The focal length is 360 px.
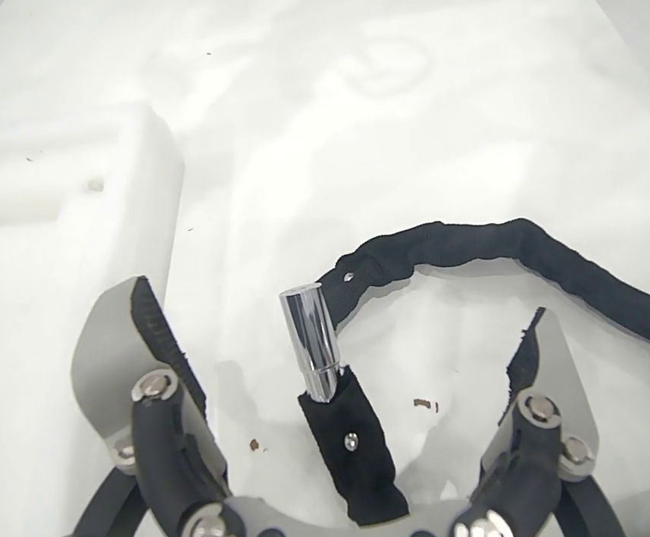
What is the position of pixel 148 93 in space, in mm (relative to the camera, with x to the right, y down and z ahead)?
(-140, -138, 300)

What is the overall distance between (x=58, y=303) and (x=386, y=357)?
16.0 centimetres

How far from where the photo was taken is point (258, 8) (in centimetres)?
34.1

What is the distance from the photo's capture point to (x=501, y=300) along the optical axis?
0.609ft

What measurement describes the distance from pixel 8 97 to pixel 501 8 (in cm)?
43.2

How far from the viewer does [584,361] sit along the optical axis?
166 mm

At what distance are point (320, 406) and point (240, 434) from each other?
0.05 m

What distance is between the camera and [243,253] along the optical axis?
0.722 feet

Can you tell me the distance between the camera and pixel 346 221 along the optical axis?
8.78 inches

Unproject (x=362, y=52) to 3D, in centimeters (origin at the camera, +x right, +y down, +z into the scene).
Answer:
(3.0, -17.4, 29.9)

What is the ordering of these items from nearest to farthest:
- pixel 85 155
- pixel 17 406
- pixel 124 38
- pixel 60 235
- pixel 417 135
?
pixel 17 406 → pixel 60 235 → pixel 85 155 → pixel 417 135 → pixel 124 38

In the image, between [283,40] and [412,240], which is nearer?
[412,240]

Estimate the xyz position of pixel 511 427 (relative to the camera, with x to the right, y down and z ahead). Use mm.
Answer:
(44, 37, 79)

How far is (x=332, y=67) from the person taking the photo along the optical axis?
0.963 feet

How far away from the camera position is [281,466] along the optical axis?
0.16 metres

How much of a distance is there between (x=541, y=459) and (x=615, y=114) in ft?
0.91

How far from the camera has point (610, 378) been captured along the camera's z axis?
16.0 centimetres

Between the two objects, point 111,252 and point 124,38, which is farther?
point 124,38

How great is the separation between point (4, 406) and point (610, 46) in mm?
459

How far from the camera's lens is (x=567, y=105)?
25.0cm

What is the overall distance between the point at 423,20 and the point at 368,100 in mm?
111

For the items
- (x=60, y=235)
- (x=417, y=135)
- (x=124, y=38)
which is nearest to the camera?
(x=60, y=235)

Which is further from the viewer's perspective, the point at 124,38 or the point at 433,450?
the point at 124,38
